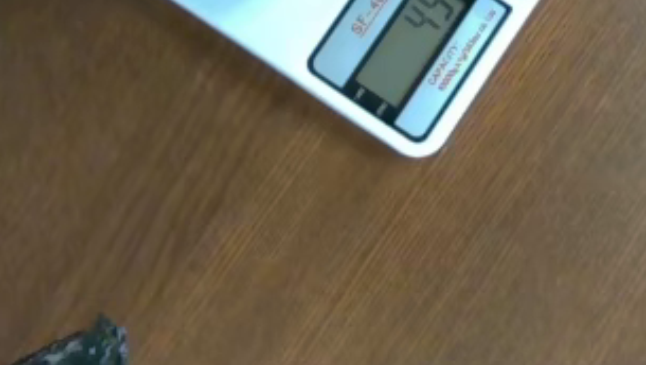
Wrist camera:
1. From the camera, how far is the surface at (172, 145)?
approx. 30.4 centimeters
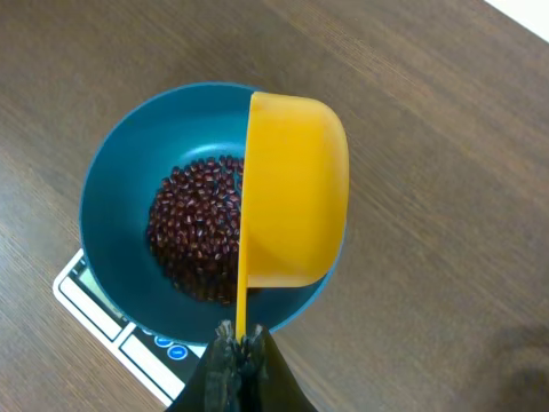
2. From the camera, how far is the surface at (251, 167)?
approx. 9.9 centimeters
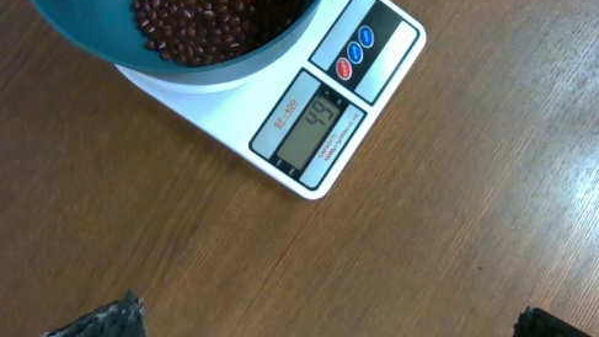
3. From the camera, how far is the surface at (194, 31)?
approx. 26.5 centimeters
